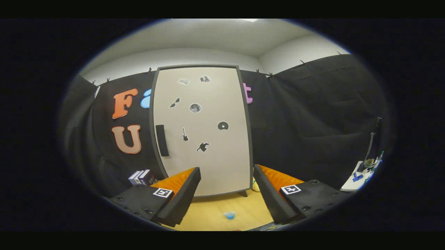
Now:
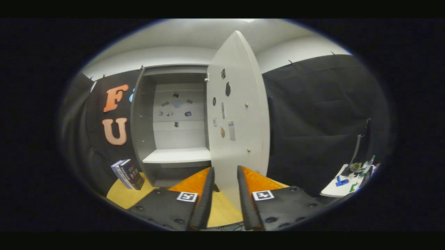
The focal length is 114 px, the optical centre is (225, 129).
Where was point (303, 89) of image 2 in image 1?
[317, 89]
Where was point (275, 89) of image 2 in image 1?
[291, 90]
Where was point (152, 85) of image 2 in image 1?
hidden
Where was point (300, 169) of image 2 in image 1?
[317, 168]
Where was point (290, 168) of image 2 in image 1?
[308, 168]
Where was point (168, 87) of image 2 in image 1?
hidden
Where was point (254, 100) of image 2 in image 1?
moved
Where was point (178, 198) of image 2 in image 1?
on the gripper
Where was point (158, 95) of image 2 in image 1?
hidden
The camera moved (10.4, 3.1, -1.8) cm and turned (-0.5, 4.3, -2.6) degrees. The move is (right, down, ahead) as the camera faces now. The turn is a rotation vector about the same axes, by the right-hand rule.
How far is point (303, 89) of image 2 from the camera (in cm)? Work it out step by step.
Same point in image 1: (317, 89)
Lens distortion: too large to triangulate
Depth by eye ≈ 81.3 cm
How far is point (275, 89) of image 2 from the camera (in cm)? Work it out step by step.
Same point in image 1: (291, 90)
Lens distortion: too large to triangulate
Depth by eye ≈ 104.6 cm
